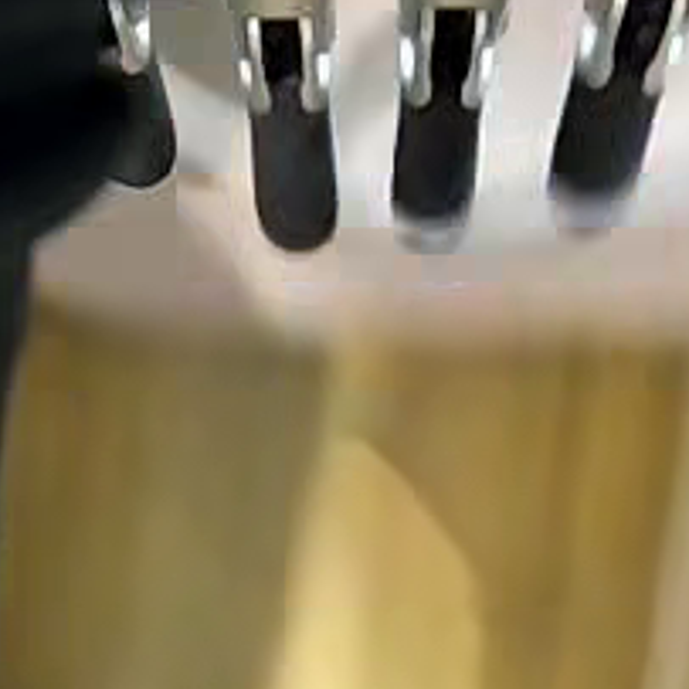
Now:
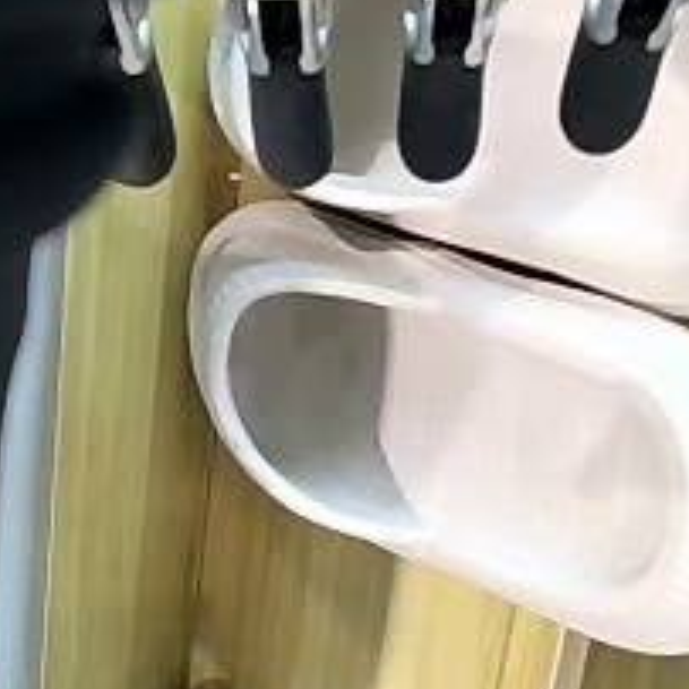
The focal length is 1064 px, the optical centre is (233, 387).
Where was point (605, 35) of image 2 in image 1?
on the gripper
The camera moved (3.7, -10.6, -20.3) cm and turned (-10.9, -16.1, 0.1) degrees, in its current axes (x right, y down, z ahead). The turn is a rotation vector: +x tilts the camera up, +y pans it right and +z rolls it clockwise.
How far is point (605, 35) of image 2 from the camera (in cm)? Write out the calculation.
Match in image 1: it moves with the camera, so can't triangulate
Depth ≈ 15.7 cm
